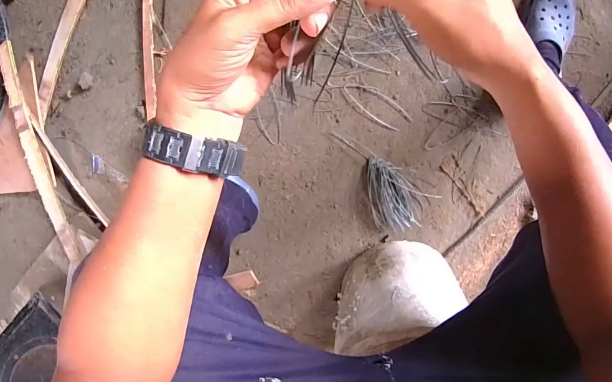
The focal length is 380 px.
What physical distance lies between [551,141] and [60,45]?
932mm

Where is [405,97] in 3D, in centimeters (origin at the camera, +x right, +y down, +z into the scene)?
(19.6, -18.9, 73.1)

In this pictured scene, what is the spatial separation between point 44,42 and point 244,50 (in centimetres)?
82.7

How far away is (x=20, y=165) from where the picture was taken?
0.821 meters

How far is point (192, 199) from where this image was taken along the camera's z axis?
0.832ft

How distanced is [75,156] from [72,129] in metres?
0.069

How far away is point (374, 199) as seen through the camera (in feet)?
2.584

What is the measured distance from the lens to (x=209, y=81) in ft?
0.732

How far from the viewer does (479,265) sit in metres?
0.848

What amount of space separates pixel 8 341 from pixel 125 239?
3.302 ft

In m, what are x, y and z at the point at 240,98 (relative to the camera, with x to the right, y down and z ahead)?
(-0.045, -0.064, 0.255)

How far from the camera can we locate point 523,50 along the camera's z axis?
189 mm

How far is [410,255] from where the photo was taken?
30.34 inches

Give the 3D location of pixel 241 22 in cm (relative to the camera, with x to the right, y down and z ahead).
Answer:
(-3.6, -9.5, 19.9)

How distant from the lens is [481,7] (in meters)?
0.182

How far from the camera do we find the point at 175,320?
265 mm
